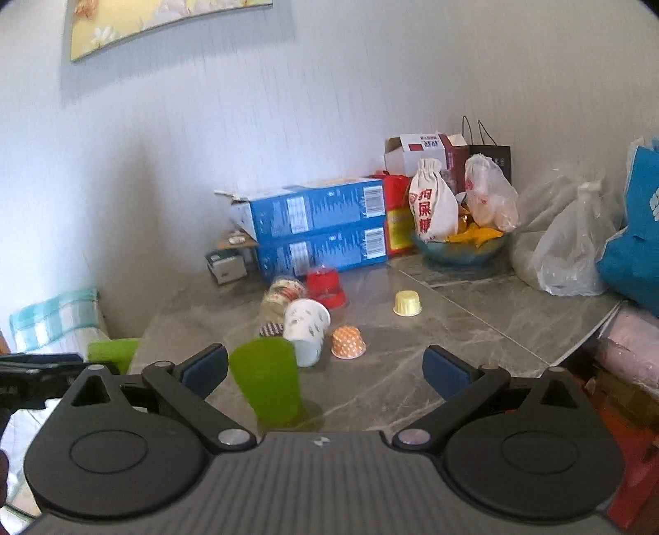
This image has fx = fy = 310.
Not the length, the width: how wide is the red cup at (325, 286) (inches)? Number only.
2.4
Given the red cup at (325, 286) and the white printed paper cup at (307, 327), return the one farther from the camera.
red cup
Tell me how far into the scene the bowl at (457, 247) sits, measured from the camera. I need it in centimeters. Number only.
58.6
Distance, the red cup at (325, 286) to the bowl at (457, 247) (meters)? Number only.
0.281
